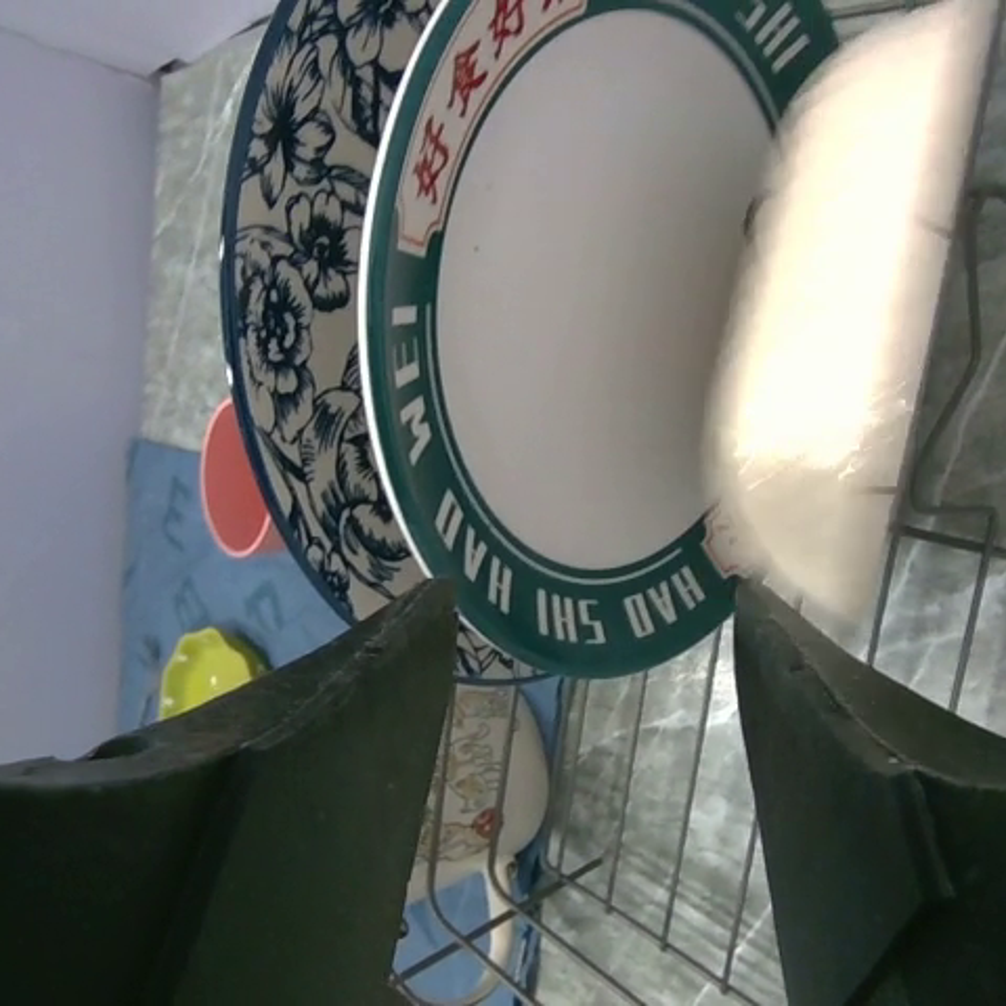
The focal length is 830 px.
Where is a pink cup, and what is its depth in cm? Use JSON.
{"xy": [242, 529], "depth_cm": 41.8}
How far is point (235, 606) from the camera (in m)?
0.61
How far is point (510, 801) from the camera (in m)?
0.39
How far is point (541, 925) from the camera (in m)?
0.41
